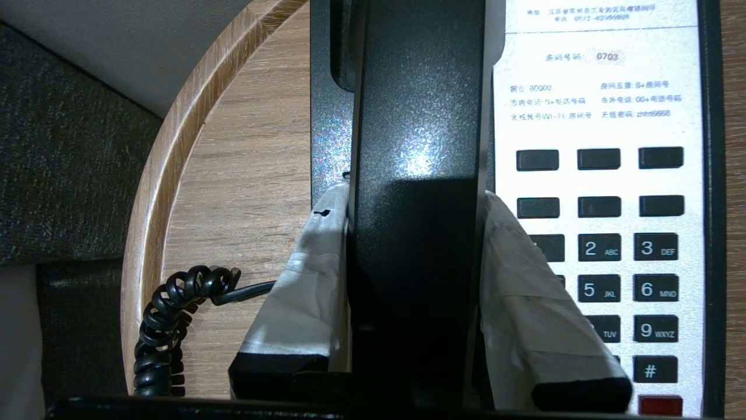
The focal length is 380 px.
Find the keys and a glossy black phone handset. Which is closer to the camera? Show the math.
Keys: at (600, 251), depth ~ 13.5 cm
Glossy black phone handset: at (417, 117), depth ~ 9.9 cm
Depths: 9.9 < 13.5
Closer to the camera: glossy black phone handset
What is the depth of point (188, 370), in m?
0.183
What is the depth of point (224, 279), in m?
0.177
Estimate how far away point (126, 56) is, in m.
0.522
